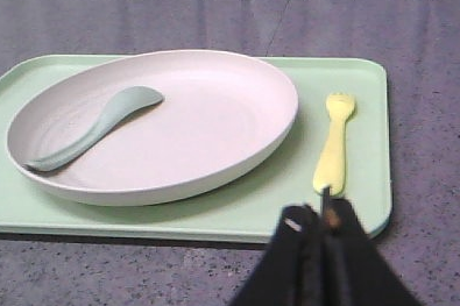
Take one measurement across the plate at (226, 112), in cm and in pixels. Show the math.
Physical size ≈ 21.4 cm
Opposite edges: (7, 149), (297, 107)
Size in the image = √((297 - 7)² + (149 - 107)²) = 293 px
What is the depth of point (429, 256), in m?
0.345
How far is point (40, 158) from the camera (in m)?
0.433
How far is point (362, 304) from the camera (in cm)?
7.7
